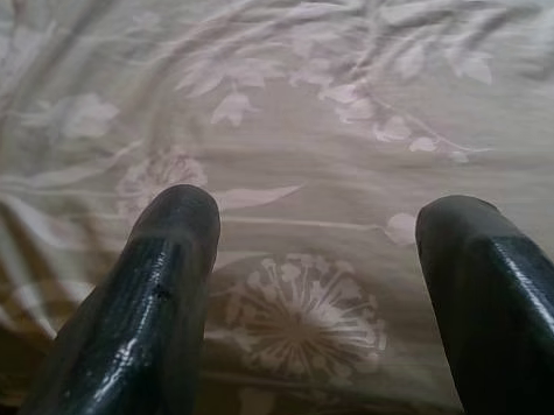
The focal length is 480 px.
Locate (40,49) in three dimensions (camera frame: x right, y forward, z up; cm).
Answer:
(-18.0, 35.2, 12.0)

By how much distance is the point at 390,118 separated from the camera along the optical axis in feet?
1.025

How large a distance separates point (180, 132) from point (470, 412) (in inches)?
10.52

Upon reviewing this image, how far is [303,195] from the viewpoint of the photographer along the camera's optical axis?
28.5 centimetres

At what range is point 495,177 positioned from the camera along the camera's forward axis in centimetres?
28.4

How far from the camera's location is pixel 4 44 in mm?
357

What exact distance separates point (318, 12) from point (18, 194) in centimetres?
25.8

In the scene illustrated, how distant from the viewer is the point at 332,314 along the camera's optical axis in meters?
0.260

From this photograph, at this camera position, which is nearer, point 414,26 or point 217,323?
point 217,323

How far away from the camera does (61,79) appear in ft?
1.100

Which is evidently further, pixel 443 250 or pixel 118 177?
pixel 118 177

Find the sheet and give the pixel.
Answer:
[317,84]

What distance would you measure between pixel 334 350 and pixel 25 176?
215 mm

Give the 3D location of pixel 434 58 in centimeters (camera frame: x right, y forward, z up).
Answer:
(11.5, 33.9, 10.9)

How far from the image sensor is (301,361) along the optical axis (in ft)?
0.870

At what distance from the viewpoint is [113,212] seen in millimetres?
287

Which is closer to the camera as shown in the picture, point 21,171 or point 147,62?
point 21,171

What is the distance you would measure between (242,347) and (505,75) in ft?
0.847
